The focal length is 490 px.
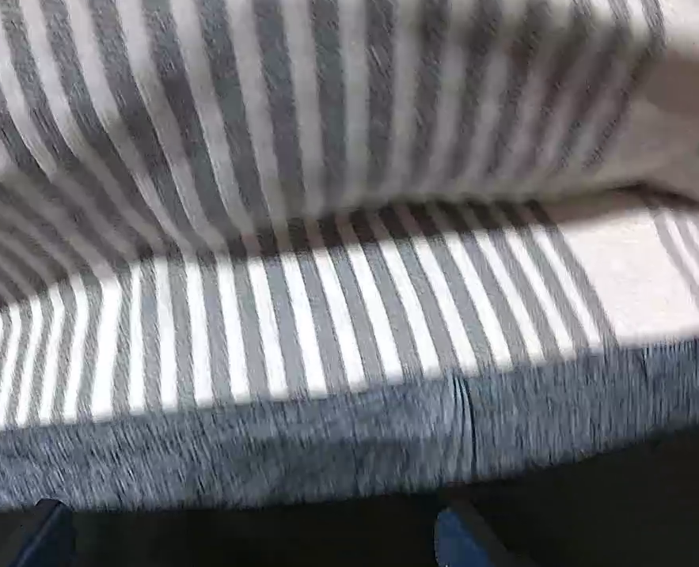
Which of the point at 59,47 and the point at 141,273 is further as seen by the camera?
the point at 141,273

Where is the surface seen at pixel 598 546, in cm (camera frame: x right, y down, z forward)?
(9.2, 8.4, 13.7)

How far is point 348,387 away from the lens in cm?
18.4

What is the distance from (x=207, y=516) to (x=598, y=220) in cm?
22.5

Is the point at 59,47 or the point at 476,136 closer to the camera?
the point at 59,47

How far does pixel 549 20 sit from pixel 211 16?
0.105m

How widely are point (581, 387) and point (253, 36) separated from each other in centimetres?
17.2

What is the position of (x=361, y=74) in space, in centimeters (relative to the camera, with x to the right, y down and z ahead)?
(0.6, -6.8, 14.9)

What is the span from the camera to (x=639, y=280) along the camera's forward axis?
209 millimetres

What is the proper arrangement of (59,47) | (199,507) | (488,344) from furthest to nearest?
(488,344)
(199,507)
(59,47)

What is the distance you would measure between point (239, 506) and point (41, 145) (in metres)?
0.148

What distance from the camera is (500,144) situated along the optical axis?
18.2 centimetres

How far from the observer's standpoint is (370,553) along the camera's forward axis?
0.141 meters

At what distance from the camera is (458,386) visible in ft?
0.597

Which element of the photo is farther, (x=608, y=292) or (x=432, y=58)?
(x=608, y=292)

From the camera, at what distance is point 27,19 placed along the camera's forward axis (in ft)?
0.379

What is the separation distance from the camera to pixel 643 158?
0.650ft

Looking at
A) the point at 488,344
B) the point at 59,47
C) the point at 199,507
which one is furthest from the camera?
the point at 488,344

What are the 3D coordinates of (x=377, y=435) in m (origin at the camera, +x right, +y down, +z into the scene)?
(0.011, 0.054, 0.171)

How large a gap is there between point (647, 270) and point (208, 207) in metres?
0.207

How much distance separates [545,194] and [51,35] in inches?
8.58

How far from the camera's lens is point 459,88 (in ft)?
0.510

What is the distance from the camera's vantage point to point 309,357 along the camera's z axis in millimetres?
192
